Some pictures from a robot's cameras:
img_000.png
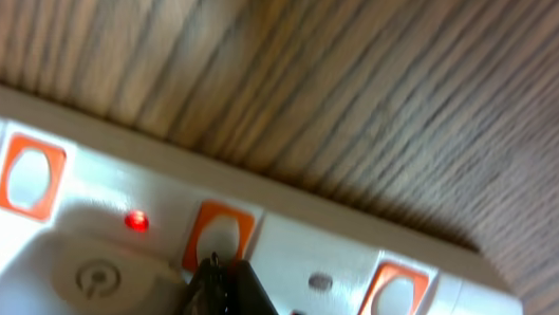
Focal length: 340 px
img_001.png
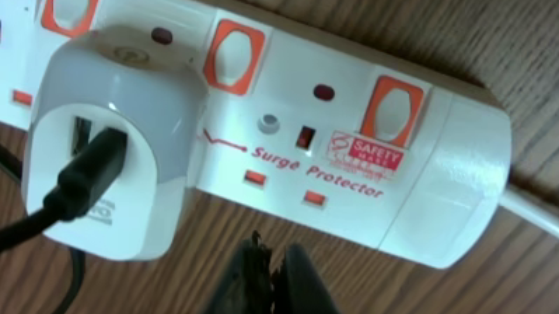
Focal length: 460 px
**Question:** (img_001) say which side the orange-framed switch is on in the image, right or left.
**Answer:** right

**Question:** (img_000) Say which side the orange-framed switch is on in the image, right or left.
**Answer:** left

